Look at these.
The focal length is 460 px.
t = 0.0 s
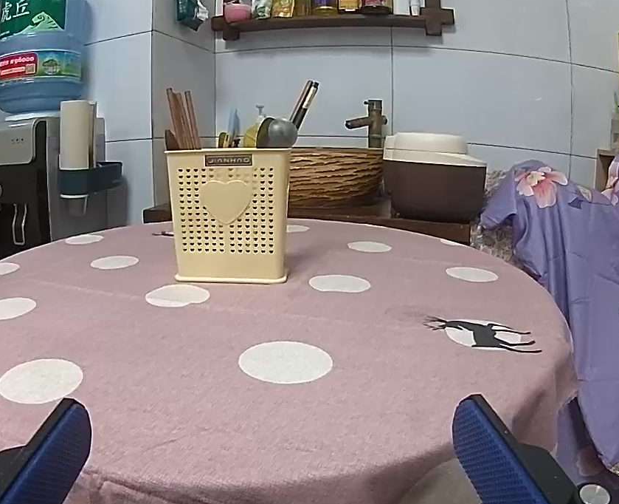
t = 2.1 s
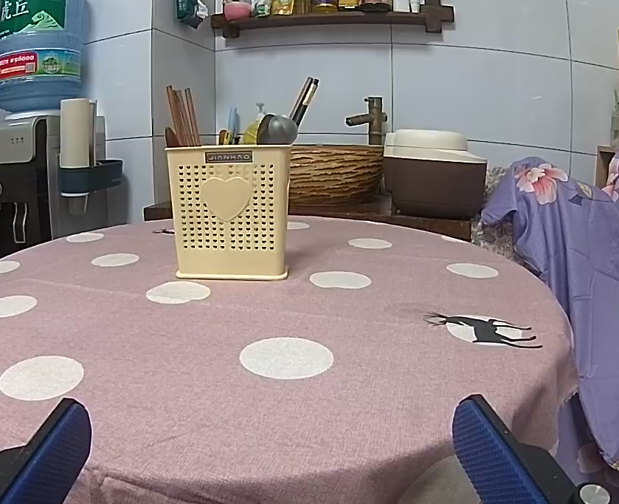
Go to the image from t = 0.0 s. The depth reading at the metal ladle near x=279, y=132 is 20.6 inches.
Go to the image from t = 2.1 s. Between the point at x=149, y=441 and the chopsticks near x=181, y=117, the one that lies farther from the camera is the chopsticks near x=181, y=117.
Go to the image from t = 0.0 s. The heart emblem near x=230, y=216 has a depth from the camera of 20.1 inches.
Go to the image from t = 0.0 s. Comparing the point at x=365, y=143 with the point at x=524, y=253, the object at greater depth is the point at x=365, y=143.
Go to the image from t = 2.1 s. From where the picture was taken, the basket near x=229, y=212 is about 20.1 inches away.
